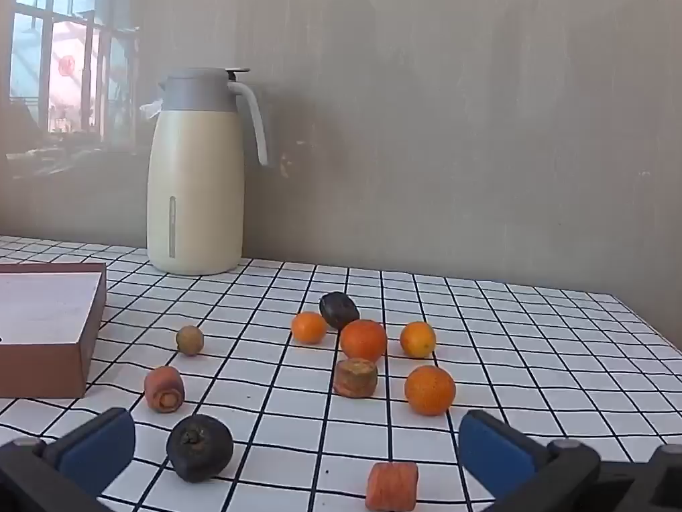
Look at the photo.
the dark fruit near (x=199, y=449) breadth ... 4.1cm
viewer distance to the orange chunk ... 26.2cm
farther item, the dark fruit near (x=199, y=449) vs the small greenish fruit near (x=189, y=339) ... the small greenish fruit
